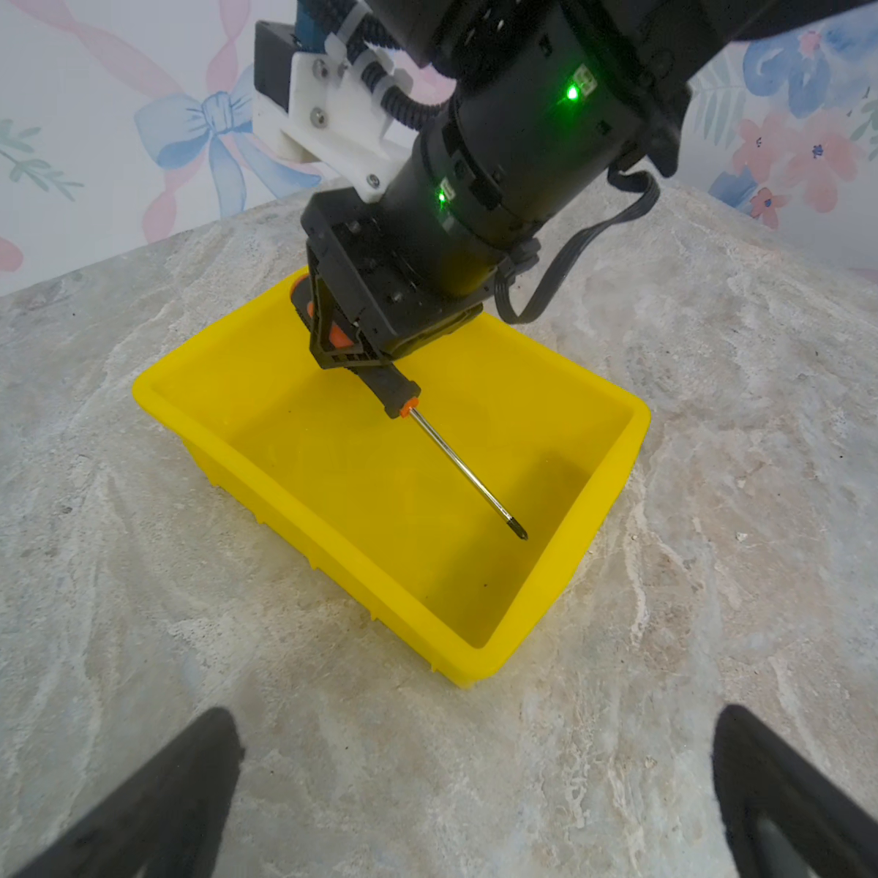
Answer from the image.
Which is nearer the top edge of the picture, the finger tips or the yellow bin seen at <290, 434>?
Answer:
The yellow bin seen at <290, 434>
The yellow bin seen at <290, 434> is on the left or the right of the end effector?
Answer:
Left
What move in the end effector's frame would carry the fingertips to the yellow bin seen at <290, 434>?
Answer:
Left by 12.6 centimetres, down by 5.8 centimetres, forward by 25.1 centimetres
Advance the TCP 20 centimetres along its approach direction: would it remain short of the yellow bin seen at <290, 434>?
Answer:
Yes
